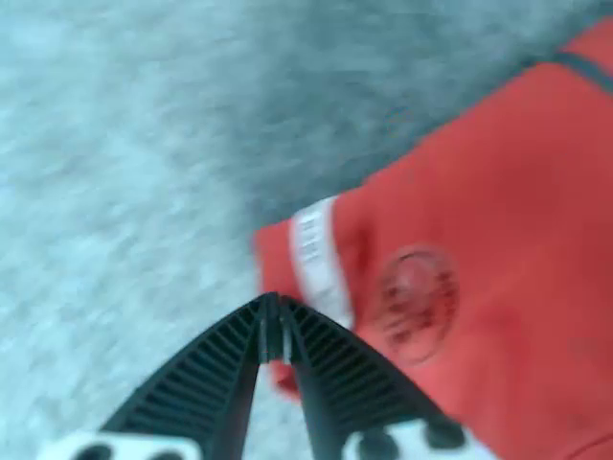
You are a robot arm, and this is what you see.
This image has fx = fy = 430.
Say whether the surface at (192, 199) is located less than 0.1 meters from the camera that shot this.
No

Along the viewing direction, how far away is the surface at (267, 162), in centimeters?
That's 13.4 centimeters.

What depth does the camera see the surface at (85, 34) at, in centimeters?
13.0 centimeters, roughly.

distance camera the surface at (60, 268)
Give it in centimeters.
Looks like 15.1 centimeters.

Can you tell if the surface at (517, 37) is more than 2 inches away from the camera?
Yes

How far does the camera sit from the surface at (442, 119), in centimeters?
About 12.5 centimeters.

